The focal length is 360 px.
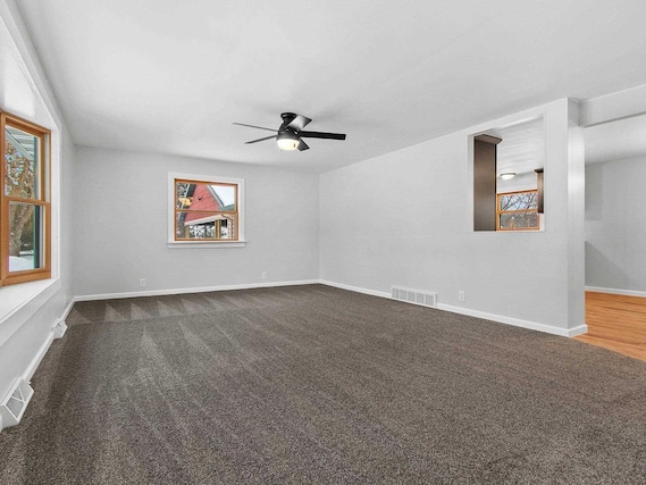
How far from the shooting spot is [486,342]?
139 inches

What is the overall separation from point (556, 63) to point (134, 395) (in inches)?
159

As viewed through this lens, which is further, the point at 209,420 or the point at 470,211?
the point at 470,211

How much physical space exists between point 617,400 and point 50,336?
4.50 m

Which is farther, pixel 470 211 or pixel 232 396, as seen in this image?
pixel 470 211

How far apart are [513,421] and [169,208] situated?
576 cm

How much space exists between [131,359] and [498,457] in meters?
2.70

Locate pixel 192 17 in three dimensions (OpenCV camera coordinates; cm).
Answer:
(-86, -148, 234)

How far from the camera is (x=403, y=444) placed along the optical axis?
1.80 m

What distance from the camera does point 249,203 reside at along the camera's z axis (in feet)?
22.9

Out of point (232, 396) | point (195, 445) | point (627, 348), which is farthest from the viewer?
point (627, 348)

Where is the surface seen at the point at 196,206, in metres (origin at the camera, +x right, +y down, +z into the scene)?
(-2.36, -0.68, 6.63)

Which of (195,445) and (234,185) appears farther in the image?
(234,185)

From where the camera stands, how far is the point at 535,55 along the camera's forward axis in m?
2.89

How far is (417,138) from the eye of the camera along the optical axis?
516 centimetres

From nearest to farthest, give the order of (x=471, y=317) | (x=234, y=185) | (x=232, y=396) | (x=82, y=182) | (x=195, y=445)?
(x=195, y=445) < (x=232, y=396) < (x=471, y=317) < (x=82, y=182) < (x=234, y=185)

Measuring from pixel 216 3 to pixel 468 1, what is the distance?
61.4 inches

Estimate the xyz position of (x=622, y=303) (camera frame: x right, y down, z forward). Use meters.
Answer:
(4.58, 0.94, 5.70)

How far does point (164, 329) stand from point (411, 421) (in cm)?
290

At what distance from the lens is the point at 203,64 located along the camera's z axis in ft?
9.66

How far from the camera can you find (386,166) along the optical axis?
606 centimetres

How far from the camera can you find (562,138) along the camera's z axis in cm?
380

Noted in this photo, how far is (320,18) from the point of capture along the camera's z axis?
2.37 m
